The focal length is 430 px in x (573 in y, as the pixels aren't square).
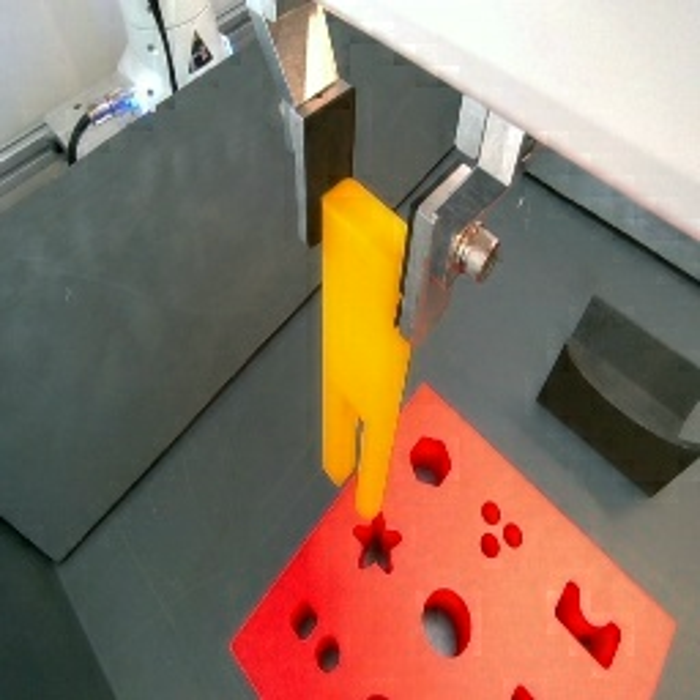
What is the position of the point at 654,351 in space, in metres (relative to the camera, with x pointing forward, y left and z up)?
(0.429, -0.317, 0.001)

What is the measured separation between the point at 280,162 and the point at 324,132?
35.0 cm

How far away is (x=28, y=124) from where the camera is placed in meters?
0.71

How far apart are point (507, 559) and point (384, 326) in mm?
236

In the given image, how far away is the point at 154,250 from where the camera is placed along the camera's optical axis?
1.318 feet

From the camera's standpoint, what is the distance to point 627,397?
0.44 metres

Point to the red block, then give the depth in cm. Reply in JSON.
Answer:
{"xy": [463, 578], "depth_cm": 32.2}

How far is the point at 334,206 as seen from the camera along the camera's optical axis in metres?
0.15

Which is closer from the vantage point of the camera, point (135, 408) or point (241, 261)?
point (135, 408)

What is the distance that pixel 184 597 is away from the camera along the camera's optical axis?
1.206 feet

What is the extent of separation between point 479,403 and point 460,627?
0.17 m

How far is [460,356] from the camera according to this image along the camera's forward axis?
0.47 m

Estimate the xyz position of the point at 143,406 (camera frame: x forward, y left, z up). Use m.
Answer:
(0.408, 0.189, -0.038)

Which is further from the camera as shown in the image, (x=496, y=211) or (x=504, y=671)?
(x=496, y=211)

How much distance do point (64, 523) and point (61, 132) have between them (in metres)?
0.48

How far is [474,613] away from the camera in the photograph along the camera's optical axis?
0.31 meters

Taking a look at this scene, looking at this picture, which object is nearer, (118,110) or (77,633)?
(77,633)

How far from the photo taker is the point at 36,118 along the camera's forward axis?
72.0 centimetres
